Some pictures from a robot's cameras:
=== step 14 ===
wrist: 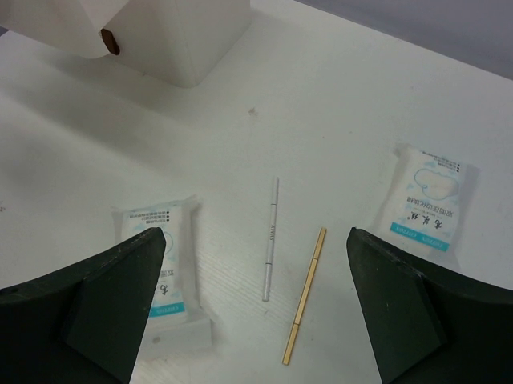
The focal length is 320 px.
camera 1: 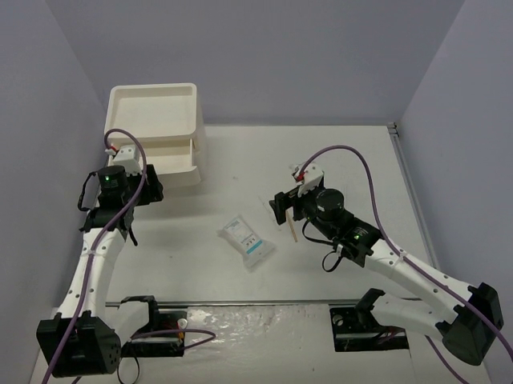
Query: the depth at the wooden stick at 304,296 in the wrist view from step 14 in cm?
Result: 34.0 centimeters
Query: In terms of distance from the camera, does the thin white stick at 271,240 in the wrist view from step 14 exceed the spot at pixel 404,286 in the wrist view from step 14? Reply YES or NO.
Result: YES
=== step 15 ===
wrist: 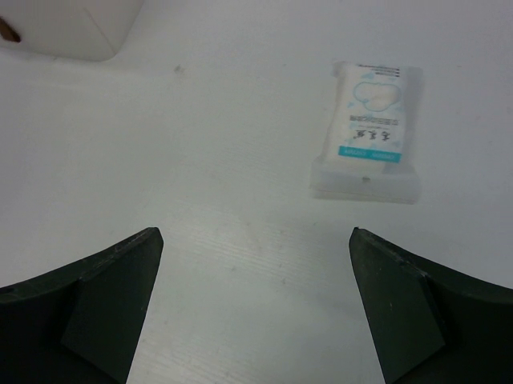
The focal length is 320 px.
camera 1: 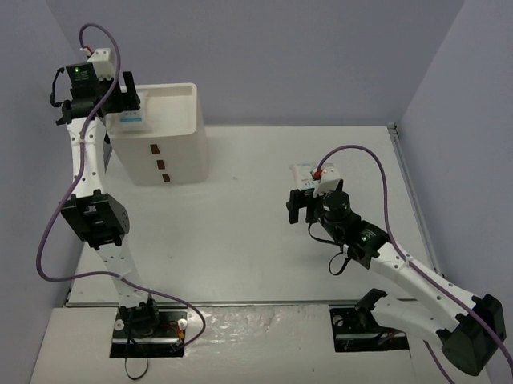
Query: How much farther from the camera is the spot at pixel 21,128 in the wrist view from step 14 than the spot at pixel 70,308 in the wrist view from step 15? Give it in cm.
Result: 38.3 centimeters
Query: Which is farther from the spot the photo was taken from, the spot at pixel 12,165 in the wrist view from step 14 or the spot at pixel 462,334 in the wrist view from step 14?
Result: the spot at pixel 12,165 in the wrist view from step 14
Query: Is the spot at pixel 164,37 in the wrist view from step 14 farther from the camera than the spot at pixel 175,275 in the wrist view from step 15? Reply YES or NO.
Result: YES
